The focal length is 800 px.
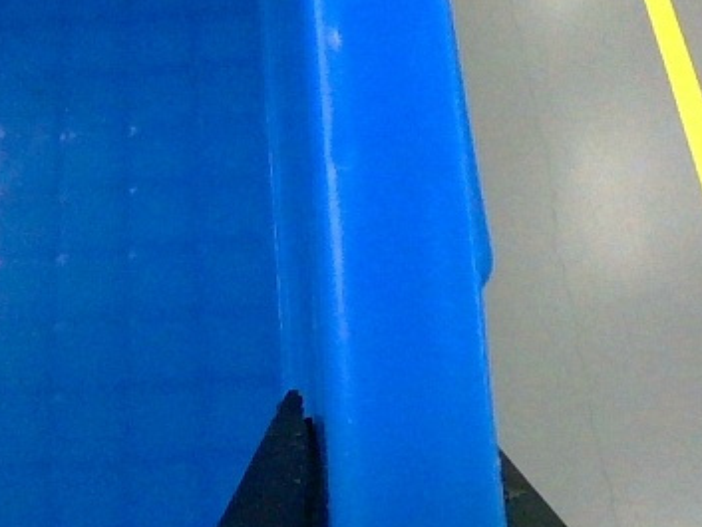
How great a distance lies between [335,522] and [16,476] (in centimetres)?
17.6

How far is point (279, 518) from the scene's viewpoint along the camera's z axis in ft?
0.233

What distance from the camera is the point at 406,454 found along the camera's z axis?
0.074 metres

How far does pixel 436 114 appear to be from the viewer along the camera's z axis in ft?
0.264

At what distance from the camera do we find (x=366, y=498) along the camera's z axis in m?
0.074

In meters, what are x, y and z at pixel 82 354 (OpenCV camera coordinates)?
(-0.078, 0.027, 0.230)

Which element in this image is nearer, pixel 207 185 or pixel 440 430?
pixel 440 430

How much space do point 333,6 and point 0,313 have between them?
185 mm

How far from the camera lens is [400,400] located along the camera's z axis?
7.6 cm

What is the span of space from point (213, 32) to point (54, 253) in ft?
0.291

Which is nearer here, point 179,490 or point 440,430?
point 440,430

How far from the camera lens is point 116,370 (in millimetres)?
229

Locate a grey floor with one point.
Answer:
(615, 241)

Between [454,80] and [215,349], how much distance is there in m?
0.165

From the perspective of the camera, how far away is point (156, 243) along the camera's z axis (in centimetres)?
24.0

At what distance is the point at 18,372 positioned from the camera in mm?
227

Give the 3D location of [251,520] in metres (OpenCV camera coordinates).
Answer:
(-0.009, 0.023, 0.071)
